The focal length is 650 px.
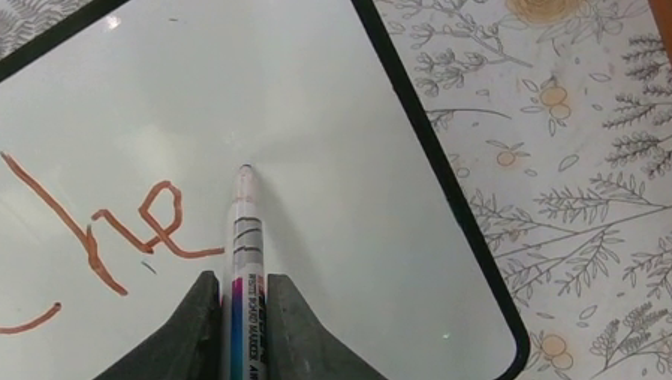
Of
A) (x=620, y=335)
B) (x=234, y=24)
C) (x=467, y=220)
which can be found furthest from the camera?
(x=620, y=335)

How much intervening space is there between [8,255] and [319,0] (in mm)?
135

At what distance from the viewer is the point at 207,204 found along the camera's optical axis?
0.706 ft

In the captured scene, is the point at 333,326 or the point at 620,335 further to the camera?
the point at 620,335

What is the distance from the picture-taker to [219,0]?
7.48 inches

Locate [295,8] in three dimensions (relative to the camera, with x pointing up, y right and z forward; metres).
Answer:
(0.053, -0.013, 0.193)

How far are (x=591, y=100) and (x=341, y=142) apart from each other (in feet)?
0.627

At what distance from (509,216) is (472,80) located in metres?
0.082

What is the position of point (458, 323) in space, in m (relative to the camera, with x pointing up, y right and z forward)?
(-0.050, 0.044, 0.246)

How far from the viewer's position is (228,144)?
0.680ft

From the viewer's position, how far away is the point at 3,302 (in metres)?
0.218

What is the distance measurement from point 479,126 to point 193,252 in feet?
0.633

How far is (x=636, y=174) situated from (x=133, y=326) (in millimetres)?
245

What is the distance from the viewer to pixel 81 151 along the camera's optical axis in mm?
202

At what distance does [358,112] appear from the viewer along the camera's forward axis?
207mm

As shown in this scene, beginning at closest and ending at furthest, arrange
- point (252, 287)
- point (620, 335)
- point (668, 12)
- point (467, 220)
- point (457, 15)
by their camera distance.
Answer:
1. point (252, 287)
2. point (467, 220)
3. point (620, 335)
4. point (668, 12)
5. point (457, 15)

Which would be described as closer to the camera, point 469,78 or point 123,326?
point 123,326

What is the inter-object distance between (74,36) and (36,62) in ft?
0.047

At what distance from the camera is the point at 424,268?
0.767 ft

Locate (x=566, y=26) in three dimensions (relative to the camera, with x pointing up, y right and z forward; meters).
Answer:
(0.088, 0.122, 0.371)

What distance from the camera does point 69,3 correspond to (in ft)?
1.569

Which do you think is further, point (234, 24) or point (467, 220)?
point (467, 220)

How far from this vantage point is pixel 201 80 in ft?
0.650
